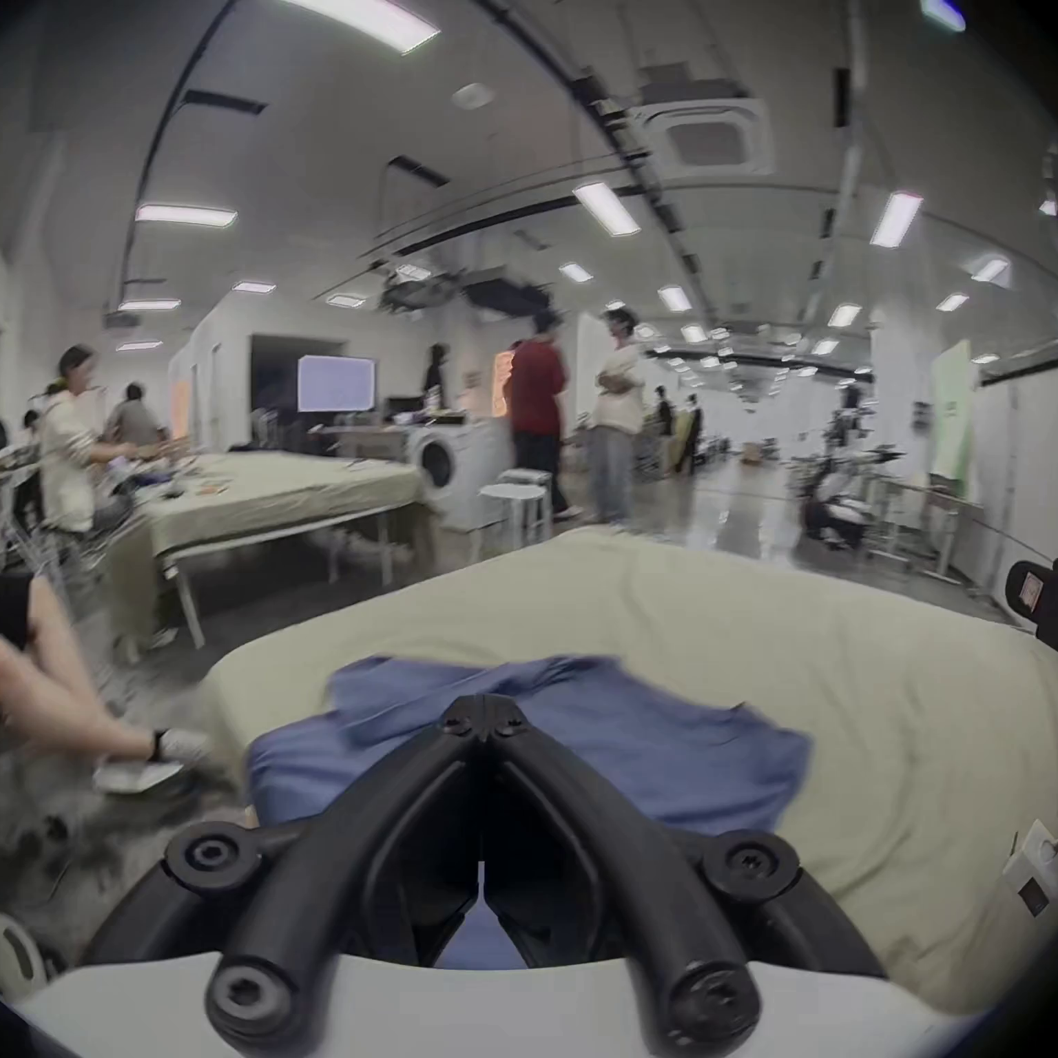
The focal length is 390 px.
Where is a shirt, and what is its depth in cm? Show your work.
Position in the image: (536, 380)
Edges: (506, 382), (564, 389)
Size in the image = √((564 − 506)² + (389 − 382)²) = 58 px
Real size ≈ 42.2 cm
Distance = focal length × real size ÷ size in the image = 390 × 42.2 ÷ 58 = 283.8 cm
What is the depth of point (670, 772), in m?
0.304
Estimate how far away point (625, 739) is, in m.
0.354
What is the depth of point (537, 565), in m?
0.884
